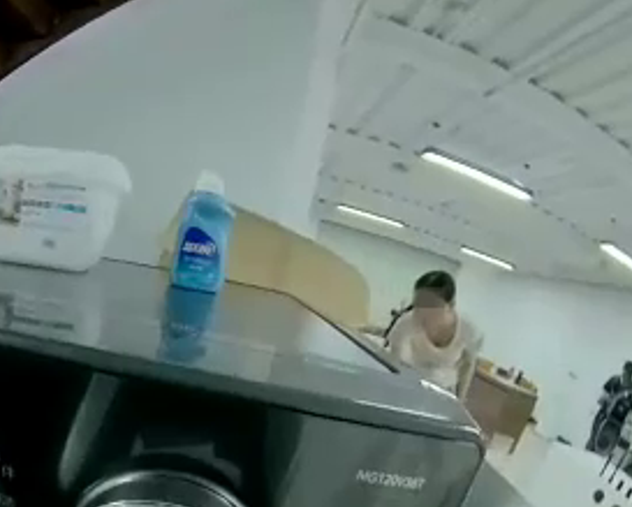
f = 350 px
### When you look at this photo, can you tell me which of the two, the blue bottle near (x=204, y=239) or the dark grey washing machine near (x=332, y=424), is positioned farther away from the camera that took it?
the blue bottle

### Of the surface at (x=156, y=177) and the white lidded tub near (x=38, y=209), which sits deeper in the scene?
the surface at (x=156, y=177)

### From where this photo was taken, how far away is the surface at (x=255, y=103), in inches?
approximately 61.9 inches

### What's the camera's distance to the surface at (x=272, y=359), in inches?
approximately 5.4 inches

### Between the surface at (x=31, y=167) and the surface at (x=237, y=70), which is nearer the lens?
the surface at (x=31, y=167)

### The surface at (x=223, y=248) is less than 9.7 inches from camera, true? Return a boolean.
false

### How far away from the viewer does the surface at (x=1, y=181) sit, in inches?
approximately 9.4 inches

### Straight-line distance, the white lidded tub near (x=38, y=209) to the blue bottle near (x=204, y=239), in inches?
approximately 6.2 inches

